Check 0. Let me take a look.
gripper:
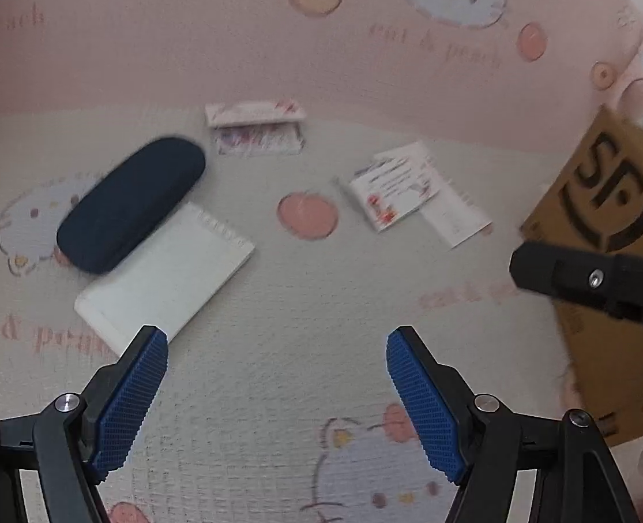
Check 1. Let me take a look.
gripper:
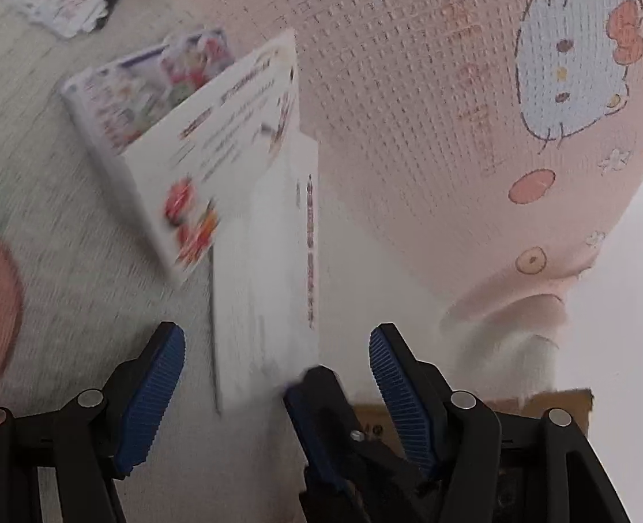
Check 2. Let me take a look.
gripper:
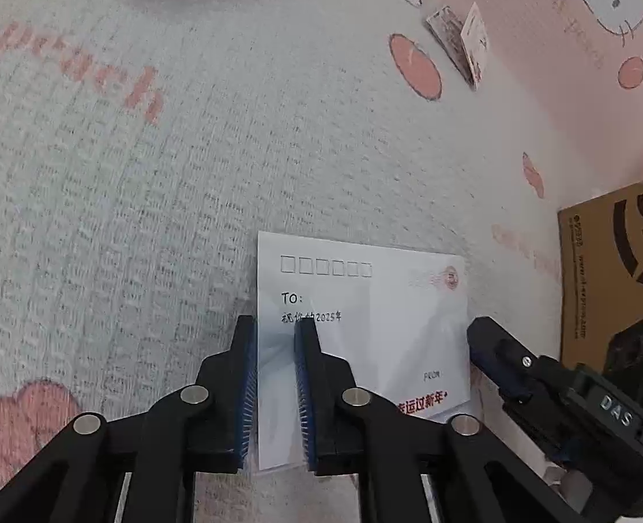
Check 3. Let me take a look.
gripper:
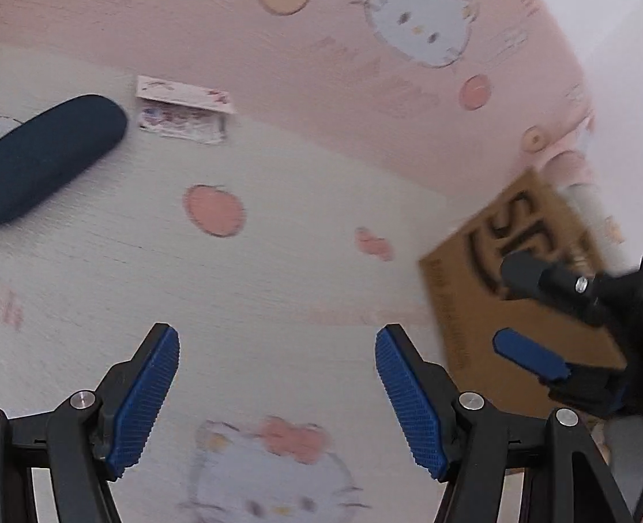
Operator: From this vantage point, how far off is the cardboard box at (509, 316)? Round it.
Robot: 33 centimetres
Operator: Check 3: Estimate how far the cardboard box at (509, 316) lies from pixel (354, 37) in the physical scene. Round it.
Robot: 37 centimetres
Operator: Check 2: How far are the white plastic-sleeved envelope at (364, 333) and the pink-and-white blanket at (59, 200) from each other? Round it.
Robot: 13 centimetres
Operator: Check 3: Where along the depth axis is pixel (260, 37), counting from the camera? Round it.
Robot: 35 centimetres
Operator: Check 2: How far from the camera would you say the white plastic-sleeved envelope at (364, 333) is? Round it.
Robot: 15 centimetres
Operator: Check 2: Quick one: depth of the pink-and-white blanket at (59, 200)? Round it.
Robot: 9 centimetres
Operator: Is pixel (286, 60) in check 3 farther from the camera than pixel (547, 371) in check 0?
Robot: Yes
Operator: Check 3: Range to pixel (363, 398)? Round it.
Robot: 29 centimetres
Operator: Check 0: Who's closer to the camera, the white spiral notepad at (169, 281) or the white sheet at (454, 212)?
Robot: The white spiral notepad
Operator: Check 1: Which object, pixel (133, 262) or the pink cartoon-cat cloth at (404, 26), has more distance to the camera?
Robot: The pink cartoon-cat cloth at (404, 26)
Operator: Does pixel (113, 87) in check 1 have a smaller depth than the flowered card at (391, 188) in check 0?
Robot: Yes
